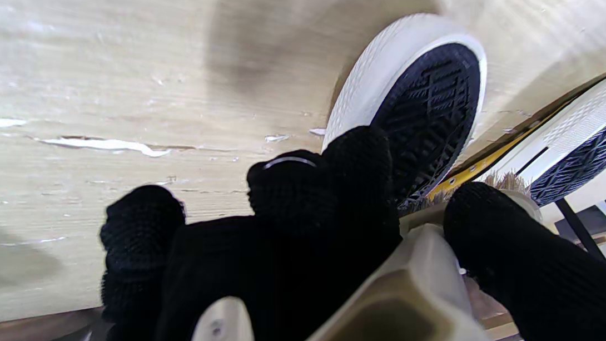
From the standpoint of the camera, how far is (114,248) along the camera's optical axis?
0.317 feet

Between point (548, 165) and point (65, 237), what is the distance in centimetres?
37.9

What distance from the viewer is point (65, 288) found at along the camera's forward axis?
0.318m

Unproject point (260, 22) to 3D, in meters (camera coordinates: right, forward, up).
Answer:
(-0.018, 0.126, 0.062)

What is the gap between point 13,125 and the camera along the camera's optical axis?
0.135 meters

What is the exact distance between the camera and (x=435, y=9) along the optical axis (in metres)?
0.144

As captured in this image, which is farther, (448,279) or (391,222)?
(391,222)

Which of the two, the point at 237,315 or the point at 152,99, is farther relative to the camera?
the point at 152,99

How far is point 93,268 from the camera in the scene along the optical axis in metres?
0.292

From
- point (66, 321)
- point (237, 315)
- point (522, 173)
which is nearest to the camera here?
point (237, 315)

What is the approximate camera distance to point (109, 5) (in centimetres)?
10.6

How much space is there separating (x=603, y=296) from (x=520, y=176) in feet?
0.710

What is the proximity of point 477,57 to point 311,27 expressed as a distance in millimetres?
73

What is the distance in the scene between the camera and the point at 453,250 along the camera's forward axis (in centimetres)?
10.7

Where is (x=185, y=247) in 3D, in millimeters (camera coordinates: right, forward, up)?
(-30, 78, -20)

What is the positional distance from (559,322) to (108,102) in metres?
0.180

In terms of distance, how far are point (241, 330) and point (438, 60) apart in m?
0.120

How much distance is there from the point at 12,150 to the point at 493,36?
26.0cm

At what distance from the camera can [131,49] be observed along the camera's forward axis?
0.396 ft

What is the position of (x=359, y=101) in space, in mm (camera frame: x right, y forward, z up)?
(25, 135, 30)

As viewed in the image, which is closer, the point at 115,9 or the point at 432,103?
the point at 115,9

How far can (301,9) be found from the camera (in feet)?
0.413

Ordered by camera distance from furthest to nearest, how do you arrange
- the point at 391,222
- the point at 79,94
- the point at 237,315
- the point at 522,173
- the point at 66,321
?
1. the point at 66,321
2. the point at 522,173
3. the point at 79,94
4. the point at 391,222
5. the point at 237,315
